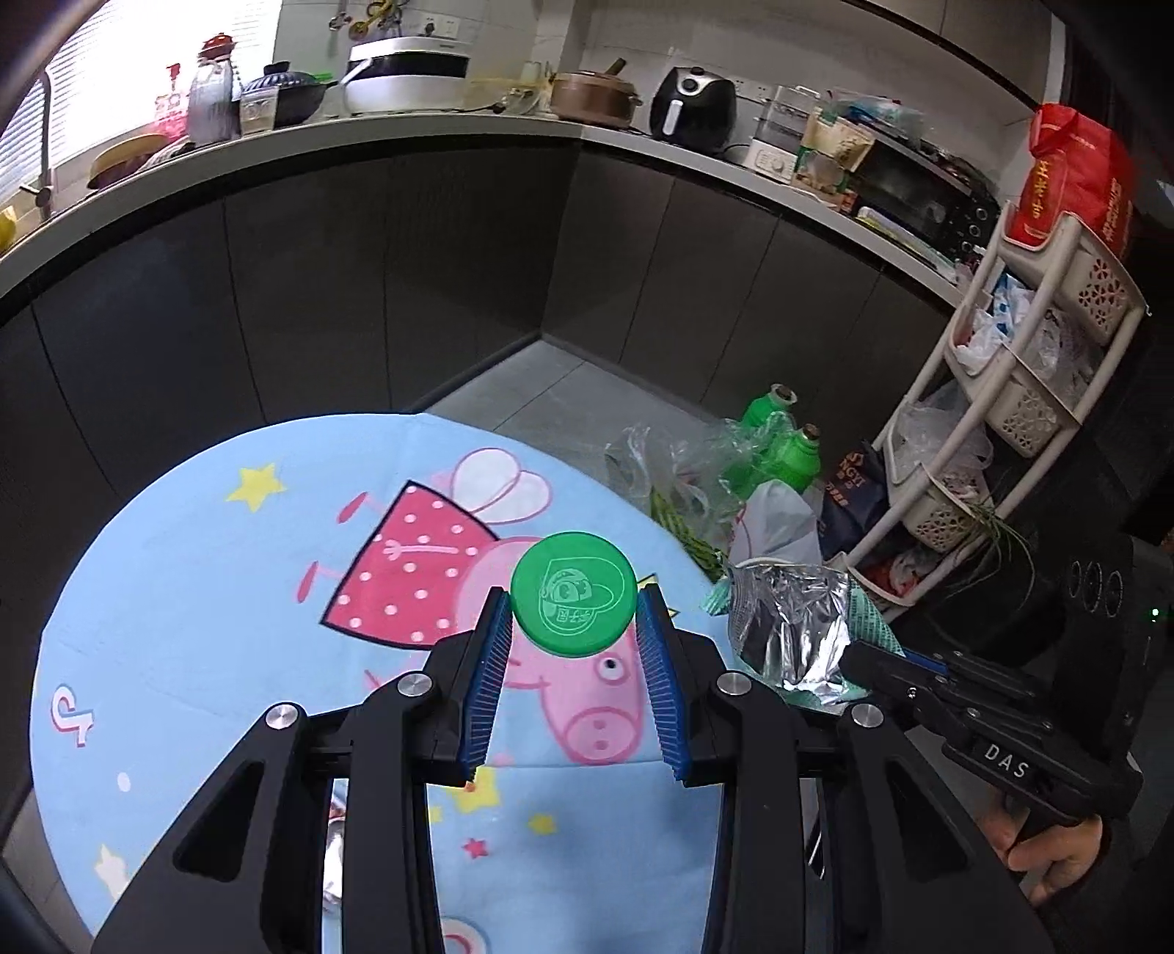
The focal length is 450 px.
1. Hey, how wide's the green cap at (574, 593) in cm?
About 4 cm
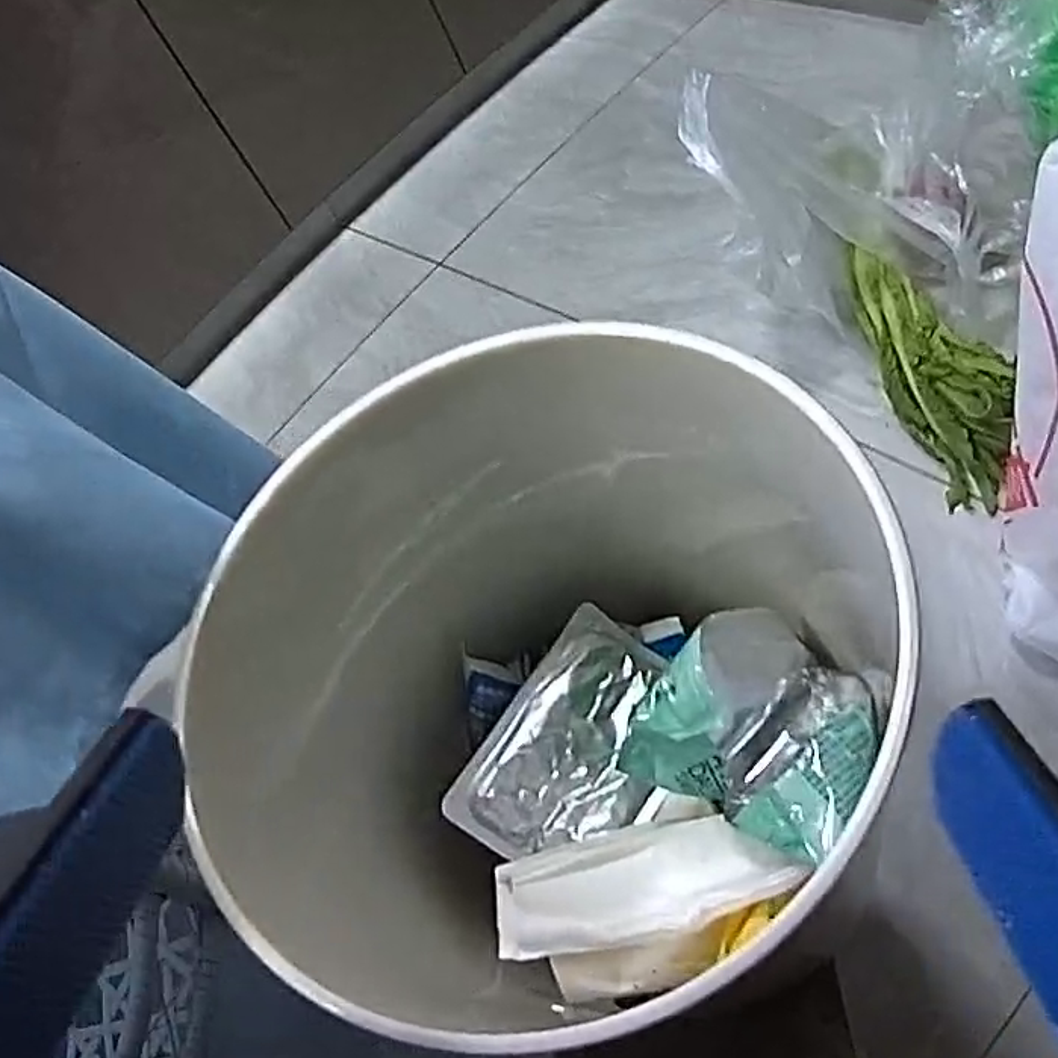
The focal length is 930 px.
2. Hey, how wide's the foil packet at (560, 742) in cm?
About 6 cm
